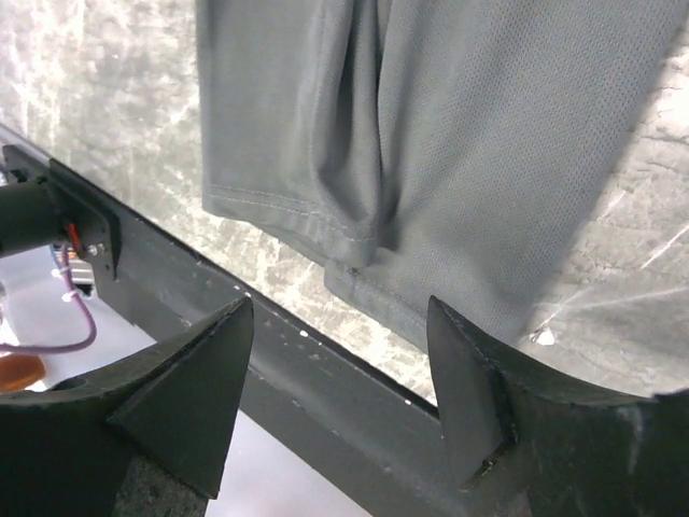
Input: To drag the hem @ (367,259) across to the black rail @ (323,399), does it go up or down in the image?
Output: Down.
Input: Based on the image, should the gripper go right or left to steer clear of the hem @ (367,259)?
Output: Left.
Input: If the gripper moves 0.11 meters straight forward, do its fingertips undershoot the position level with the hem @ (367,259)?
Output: No.
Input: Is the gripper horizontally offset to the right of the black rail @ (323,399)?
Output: Yes.
